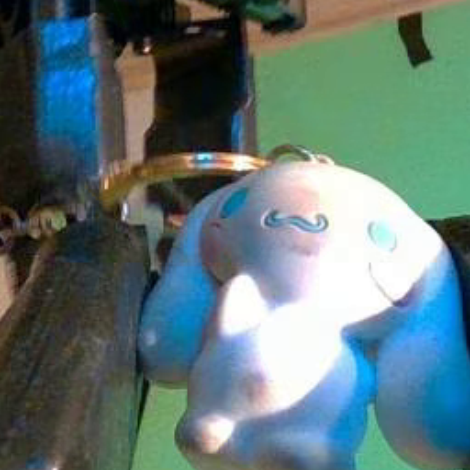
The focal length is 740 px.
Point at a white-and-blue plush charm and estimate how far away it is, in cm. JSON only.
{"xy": [296, 320], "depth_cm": 7.8}
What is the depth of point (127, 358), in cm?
8.0
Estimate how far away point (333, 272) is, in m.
0.080
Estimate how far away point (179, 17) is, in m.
0.162
